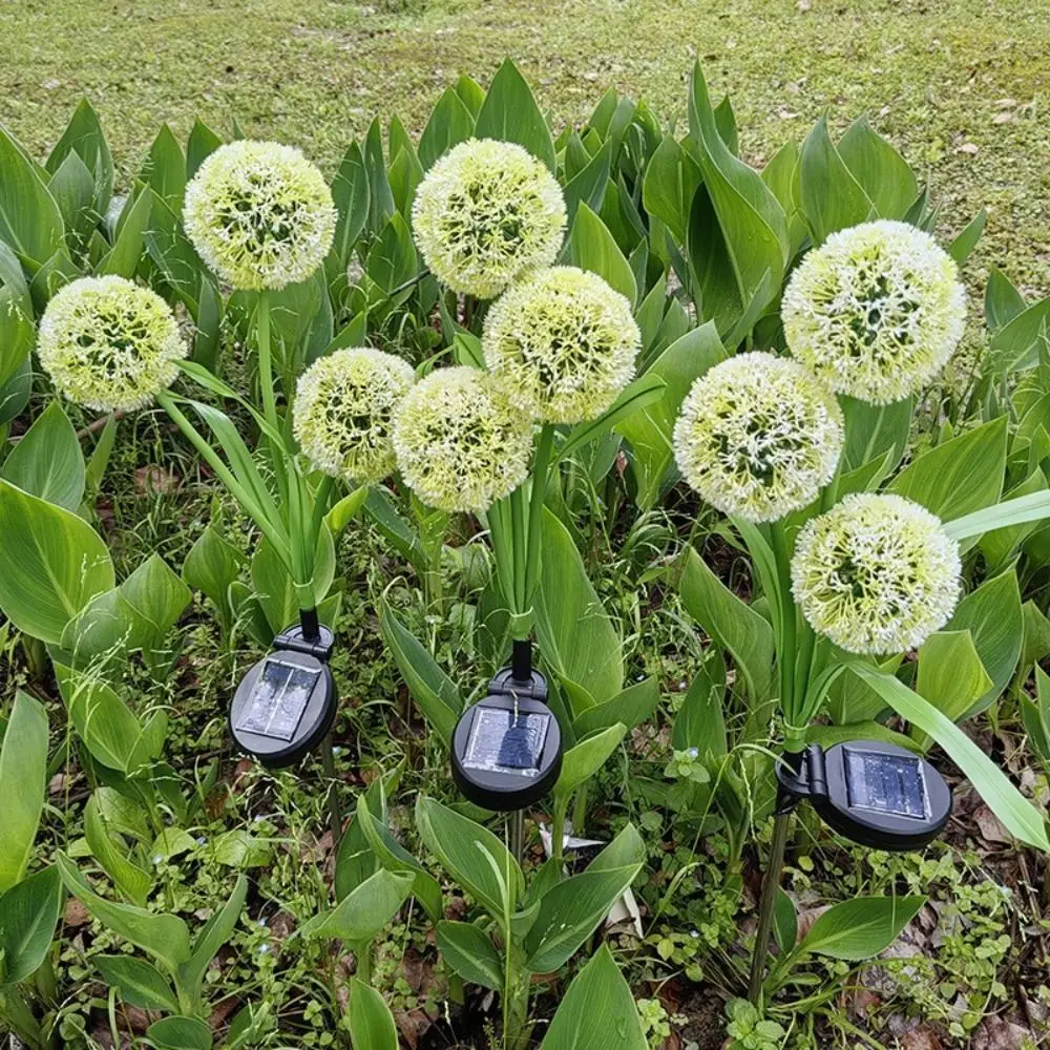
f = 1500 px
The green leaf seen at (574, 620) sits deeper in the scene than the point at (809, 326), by 12.3 in.
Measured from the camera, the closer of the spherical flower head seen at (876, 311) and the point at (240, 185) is the spherical flower head seen at (876, 311).
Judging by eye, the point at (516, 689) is 41.1 in from the camera.
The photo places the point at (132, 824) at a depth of 48.4 in.
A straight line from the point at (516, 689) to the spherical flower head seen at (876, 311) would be 14.7 in long.
